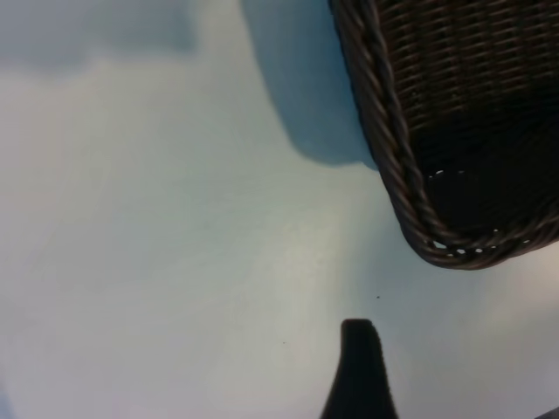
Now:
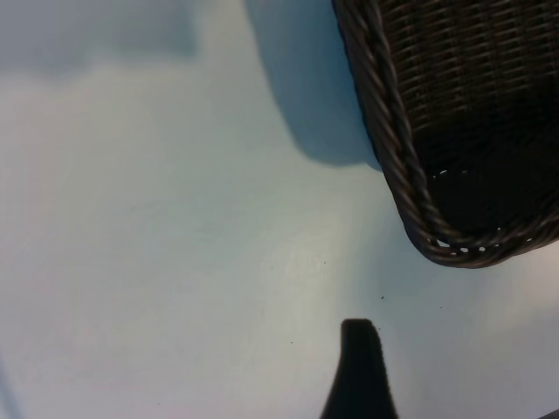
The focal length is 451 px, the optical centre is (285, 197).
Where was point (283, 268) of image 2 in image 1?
[278, 268]
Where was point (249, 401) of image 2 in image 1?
[244, 402]
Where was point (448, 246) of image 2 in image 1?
[445, 247]
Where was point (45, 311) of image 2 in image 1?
[37, 312]
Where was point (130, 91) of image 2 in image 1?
[123, 89]
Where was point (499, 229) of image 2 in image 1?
[496, 230]
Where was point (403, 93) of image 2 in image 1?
[399, 93]
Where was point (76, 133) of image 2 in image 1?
[68, 132]
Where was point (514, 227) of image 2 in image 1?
[510, 228]
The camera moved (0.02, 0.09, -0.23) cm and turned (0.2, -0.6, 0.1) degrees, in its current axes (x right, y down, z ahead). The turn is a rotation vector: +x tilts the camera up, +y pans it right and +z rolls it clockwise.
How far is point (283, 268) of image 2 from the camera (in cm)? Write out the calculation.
Match in image 1: (278, 268)
Lens distortion: small
Without the rotation = (278, 268) rotated by (-0.2, 0.6, -0.1) degrees = (283, 270)
Parallax in y = 270 − 268 = 2 px, too small to triangulate
Estimated depth ≈ 27.6 cm
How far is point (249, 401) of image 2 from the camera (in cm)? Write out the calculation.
Match in image 1: (244, 402)
Lens distortion: small
Without the rotation = (244, 402) rotated by (-0.2, 0.6, -0.1) degrees = (249, 404)
Parallax in y = 404 − 401 = 3 px, too small to triangulate
Estimated depth ≈ 29.7 cm
